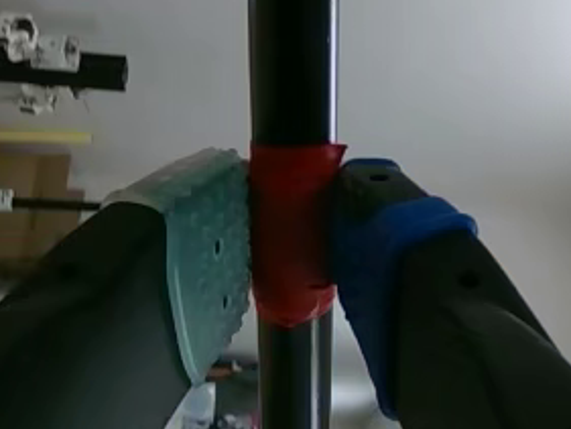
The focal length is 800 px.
[request] Need the closer of the spot at pixel (456, 37) and the spot at pixel (301, 279) to the camera.
[reply] The spot at pixel (301, 279).
[request] Which one is closer up, the spot at pixel (320, 143) or the spot at pixel (364, 68)?
[reply] The spot at pixel (320, 143).
[request] Are the camera and the spot at pixel (228, 74) separated by more than 20 ft? True or false?
[reply] False.
[request] Depth to the spot at pixel (102, 125), please.
[reply] 7.8 ft.
[request] Checking: how far is the spot at pixel (320, 143) from the spot at pixel (364, 68)?
[reply] 6.6 ft.
[request] What's the z-distance of the spot at pixel (59, 159) from the camera?
[reply] 8.1 ft.
